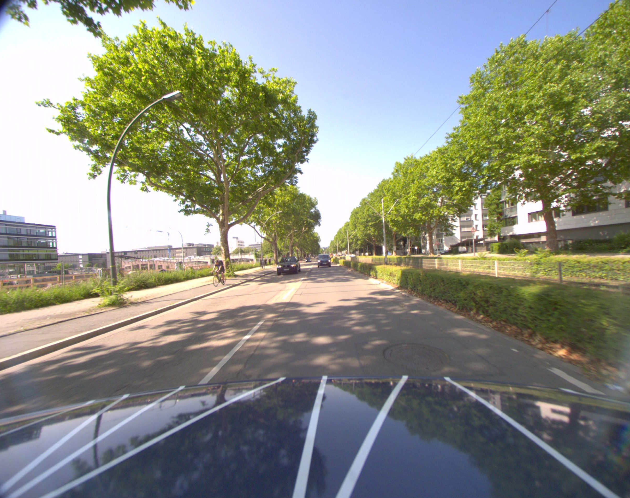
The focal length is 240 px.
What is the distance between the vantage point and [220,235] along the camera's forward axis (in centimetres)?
2184

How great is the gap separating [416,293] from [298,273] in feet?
51.8

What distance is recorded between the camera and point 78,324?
7.52 m

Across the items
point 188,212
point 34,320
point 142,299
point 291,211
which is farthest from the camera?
point 291,211

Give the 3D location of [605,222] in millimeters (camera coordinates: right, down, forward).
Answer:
(34333, -3115, 26662)

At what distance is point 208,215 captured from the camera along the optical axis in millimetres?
23663

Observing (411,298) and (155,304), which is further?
(155,304)

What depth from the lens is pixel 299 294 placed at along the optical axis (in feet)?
34.1

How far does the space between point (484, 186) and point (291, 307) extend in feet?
83.7

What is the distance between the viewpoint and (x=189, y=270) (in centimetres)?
2263

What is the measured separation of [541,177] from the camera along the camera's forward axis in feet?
67.4

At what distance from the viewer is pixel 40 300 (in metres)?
10.2

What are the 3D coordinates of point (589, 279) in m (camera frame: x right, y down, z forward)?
(10.57, 1.17, 8.64)

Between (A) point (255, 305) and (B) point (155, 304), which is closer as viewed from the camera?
(A) point (255, 305)

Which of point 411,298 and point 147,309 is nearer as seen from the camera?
point 411,298

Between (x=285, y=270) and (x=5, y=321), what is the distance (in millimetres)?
15690

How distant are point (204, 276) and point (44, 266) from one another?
12050mm

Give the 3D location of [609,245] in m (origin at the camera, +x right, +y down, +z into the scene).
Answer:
(26.82, -0.27, 20.45)

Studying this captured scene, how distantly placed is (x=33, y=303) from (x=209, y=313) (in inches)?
307

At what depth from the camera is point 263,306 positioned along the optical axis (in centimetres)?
846

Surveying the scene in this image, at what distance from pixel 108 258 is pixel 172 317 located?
4.31 meters

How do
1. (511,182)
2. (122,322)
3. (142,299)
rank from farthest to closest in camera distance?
(511,182), (142,299), (122,322)

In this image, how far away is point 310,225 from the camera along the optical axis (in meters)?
63.1
